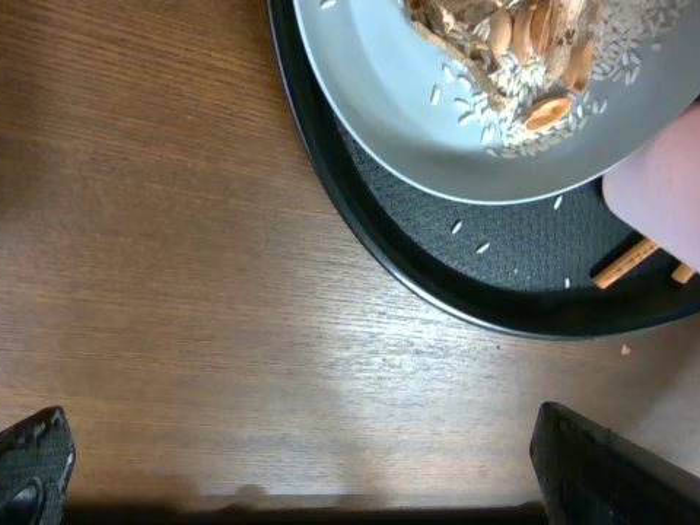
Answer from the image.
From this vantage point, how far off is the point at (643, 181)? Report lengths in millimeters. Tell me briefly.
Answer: 213 mm or so.
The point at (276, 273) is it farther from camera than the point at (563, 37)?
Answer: Yes.
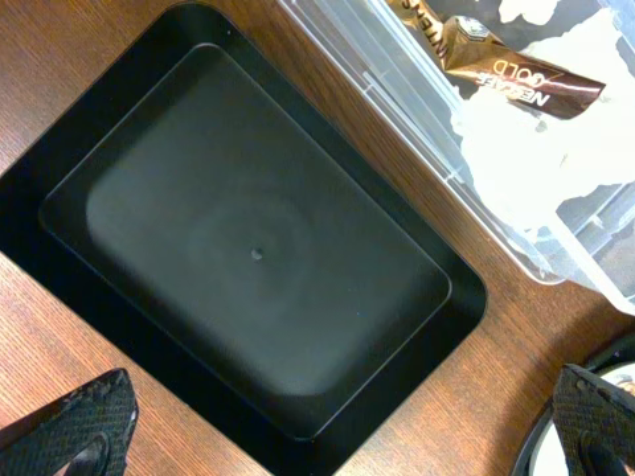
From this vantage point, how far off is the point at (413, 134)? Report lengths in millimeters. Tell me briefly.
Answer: 299 mm or so.
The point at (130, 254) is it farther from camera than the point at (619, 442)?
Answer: Yes.
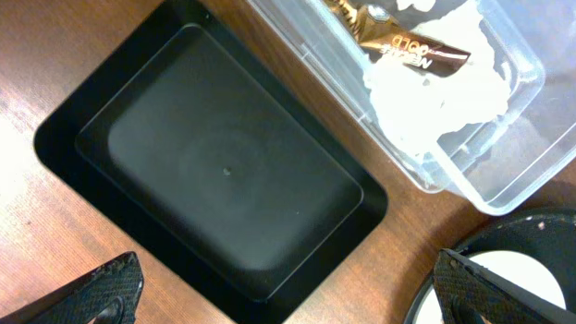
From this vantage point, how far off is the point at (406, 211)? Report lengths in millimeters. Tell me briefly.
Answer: 330 mm or so.
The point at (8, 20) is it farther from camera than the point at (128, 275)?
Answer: Yes.
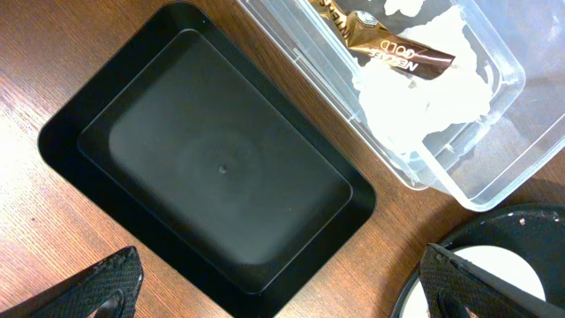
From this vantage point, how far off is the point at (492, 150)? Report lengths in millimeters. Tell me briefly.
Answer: 303 mm or so.
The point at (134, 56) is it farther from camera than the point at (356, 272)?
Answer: No.
